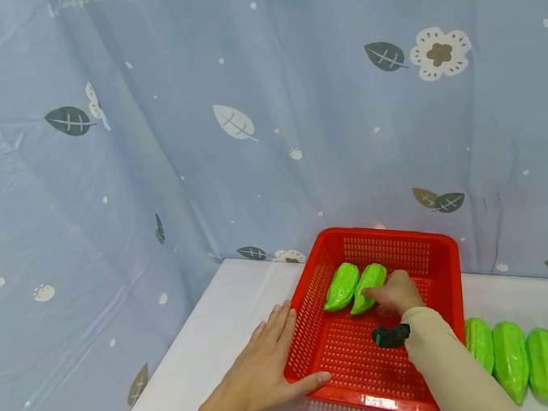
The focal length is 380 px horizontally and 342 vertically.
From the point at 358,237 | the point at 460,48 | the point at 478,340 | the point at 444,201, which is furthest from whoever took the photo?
the point at 358,237

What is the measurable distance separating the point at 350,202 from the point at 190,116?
1.094ft

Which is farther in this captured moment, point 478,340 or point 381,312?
point 381,312

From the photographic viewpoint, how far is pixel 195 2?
53.4cm

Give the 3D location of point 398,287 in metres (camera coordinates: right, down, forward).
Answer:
(0.193, 0.141, 0.569)

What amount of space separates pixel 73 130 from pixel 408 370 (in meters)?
0.617

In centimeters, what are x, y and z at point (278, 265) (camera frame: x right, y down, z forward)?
(1.3, 14.6, 84.3)

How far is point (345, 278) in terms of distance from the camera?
2.341ft

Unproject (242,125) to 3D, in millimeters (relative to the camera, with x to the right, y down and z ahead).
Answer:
(-52, -152, 643)

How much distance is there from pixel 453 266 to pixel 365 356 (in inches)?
8.71

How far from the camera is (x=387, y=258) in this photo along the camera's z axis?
2.391ft

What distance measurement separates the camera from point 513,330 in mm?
560

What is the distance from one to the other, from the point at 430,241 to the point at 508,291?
191mm

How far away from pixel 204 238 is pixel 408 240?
1.442ft

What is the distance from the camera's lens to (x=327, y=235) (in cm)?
73.0

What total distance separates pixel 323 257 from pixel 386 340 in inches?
9.10

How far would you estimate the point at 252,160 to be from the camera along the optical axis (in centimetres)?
69.3

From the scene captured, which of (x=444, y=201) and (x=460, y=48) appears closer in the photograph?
(x=460, y=48)

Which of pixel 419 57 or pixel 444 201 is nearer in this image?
pixel 419 57

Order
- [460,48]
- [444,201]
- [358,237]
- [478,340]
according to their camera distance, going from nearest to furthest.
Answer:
1. [460,48]
2. [478,340]
3. [444,201]
4. [358,237]

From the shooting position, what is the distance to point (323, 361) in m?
0.639

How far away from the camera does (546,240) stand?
24.25 inches

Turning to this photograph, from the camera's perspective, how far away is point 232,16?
53.2 cm
